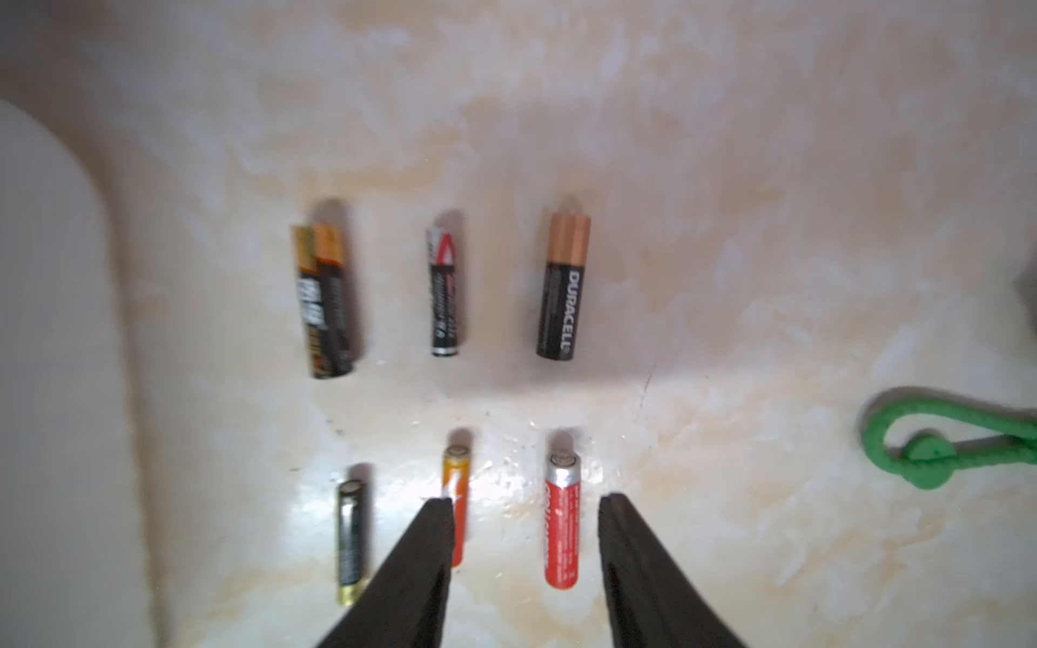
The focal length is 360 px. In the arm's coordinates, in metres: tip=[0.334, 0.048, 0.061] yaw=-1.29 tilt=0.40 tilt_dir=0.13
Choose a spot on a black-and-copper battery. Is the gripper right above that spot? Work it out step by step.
Black-and-copper battery: pixel (570, 225)
Where the gripper would land: (516, 443)
Error right in the picture ≈ 0.017 m
Error up in the picture ≈ 0.078 m
Picture right, in the arm's axes = (cos(yaw), sin(yaw)) = (cos(-1.29), sin(-1.29)) = (0.277, -0.961)
Picture up, in the arm's axes = (-sin(yaw), cos(yaw)) = (0.961, 0.277)
Move = error right · picture right + error up · picture up = 0.017 · (0.277, -0.961) + 0.078 · (0.961, 0.277) = (0.080, 0.005) m
Target = tip + move = (0.334, 0.048) + (0.080, 0.005) = (0.414, 0.053) m
Distance to move = √(0.080² + 0.005²) = 0.080 m
Lined up (within 0.02 m)? 0.080 ≥ 0.02, so no
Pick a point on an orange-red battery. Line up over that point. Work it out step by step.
Orange-red battery: pixel (459, 455)
Where the gripper would land: (516, 443)
Error right in the picture ≈ -0.022 m
Error up in the picture ≈ -0.002 m
Picture right, in the arm's axes = (cos(yaw), sin(yaw)) = (cos(-1.29), sin(-1.29)) = (0.277, -0.961)
Picture up, in the arm's axes = (-sin(yaw), cos(yaw)) = (0.961, 0.277)
Move = error right · picture right + error up · picture up = -0.022 · (0.277, -0.961) + (-0.002) · (0.961, 0.277) = (-0.008, 0.021) m
Target = tip + move = (0.334, 0.048) + (-0.008, 0.021) = (0.326, 0.069) m
Distance to move = √((-0.008)² + 0.021²) = 0.022 m
Lined up before the move (within 0.02 m)? 0.022 ≥ 0.02, so no
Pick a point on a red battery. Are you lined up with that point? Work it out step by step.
Red battery: pixel (563, 462)
Where the gripper would land: (516, 443)
Error right in the picture ≈ 0.018 m
Error up in the picture ≈ -0.006 m
Picture right, in the arm's axes = (cos(yaw), sin(yaw)) = (cos(-1.29), sin(-1.29)) = (0.277, -0.961)
Picture up, in the arm's axes = (-sin(yaw), cos(yaw)) = (0.961, 0.277)
Move = error right · picture right + error up · picture up = 0.018 · (0.277, -0.961) + (-0.006) · (0.961, 0.277) = (-0.001, -0.019) m
Target = tip + move = (0.334, 0.048) + (-0.001, -0.019) = (0.333, 0.029) m
Distance to move = √((-0.001)² + (-0.019)²) = 0.019 m
Lined up (within 0.02 m)? 0.019 < 0.02, so yes
